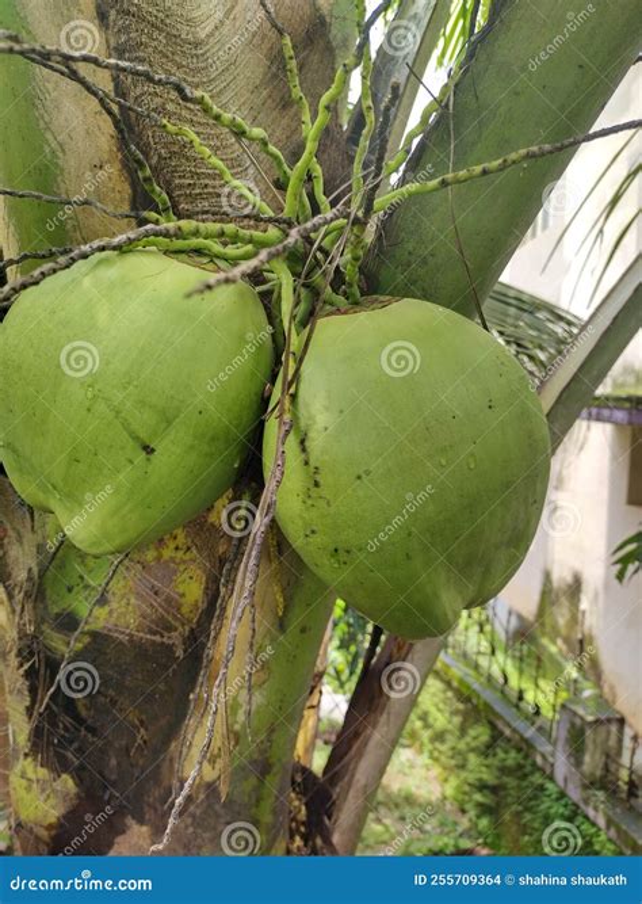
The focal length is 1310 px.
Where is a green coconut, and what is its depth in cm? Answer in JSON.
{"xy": [411, 464], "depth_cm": 85.1}
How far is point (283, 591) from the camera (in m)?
1.02
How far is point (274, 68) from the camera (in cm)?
103.5
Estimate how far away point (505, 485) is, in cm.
87.3
